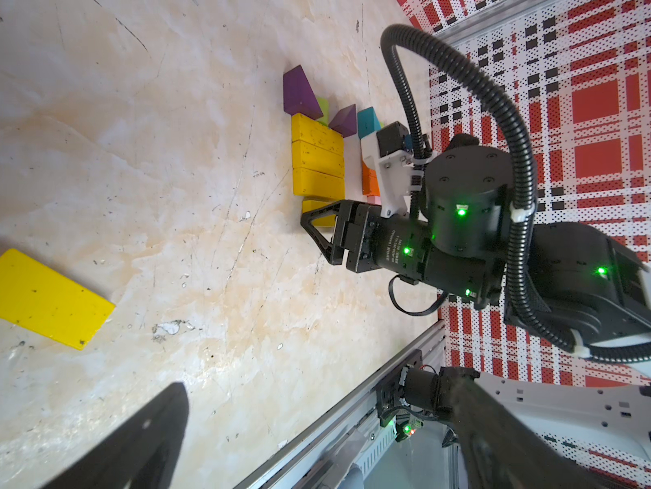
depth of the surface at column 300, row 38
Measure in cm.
34.6 cm.
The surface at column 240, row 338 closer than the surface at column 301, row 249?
Yes.
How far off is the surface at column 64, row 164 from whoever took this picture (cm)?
17.0 cm.
